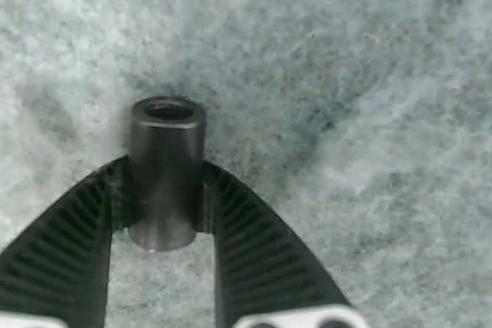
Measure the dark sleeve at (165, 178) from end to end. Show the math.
Physical size ≈ 3.8 cm
Endpoints: (163, 251), (168, 96)
Apparent size = √((168 - 163)² + (251 - 96)²) = 155 px
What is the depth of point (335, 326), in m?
0.075
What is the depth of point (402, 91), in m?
0.114
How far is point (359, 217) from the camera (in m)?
0.126
